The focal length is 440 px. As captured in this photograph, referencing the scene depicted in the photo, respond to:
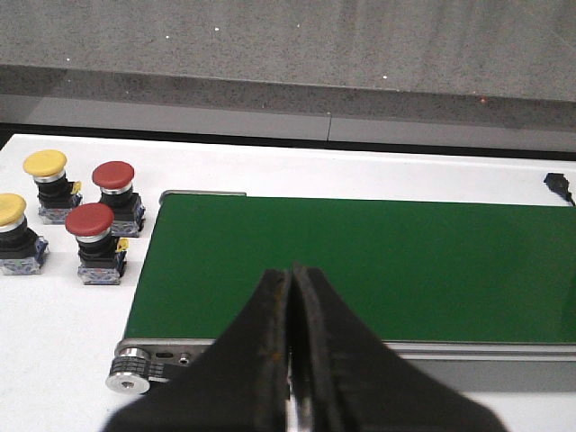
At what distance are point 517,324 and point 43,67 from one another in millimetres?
555

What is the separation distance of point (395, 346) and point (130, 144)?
0.43 metres

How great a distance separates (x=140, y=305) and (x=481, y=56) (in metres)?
0.57

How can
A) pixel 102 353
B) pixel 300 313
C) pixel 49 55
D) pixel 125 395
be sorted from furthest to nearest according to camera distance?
pixel 49 55, pixel 102 353, pixel 125 395, pixel 300 313

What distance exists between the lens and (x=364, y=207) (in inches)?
16.41

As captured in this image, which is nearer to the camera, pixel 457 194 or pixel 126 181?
pixel 126 181

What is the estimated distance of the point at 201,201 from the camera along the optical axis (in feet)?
1.33

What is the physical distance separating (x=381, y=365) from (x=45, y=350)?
1.216ft

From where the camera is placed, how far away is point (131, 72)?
52.9 centimetres

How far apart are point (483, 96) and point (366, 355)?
544 mm

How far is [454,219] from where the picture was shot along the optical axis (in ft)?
1.35

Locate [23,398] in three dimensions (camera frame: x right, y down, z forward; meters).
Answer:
(-0.198, 0.151, 0.331)

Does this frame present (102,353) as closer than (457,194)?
Yes

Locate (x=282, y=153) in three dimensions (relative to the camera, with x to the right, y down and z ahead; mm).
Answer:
(-9, -57, 590)

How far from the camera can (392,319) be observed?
0.33 metres

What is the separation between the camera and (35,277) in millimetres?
413

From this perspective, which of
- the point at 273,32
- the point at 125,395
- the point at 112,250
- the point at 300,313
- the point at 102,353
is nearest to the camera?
the point at 300,313

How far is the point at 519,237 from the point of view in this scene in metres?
0.40

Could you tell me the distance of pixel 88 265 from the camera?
393 mm

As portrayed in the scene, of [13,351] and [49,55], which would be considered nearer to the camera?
[13,351]

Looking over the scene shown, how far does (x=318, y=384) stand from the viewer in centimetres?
7.4

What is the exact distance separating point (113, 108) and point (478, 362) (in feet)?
1.62

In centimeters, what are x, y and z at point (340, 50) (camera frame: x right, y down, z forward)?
(7.3, -20.4, 62.1)
